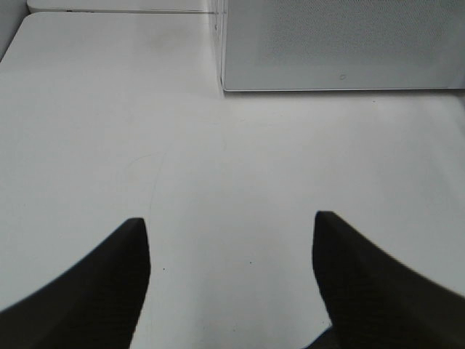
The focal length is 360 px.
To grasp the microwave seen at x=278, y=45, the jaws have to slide right.
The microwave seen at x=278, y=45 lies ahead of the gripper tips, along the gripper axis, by 38.2 centimetres.
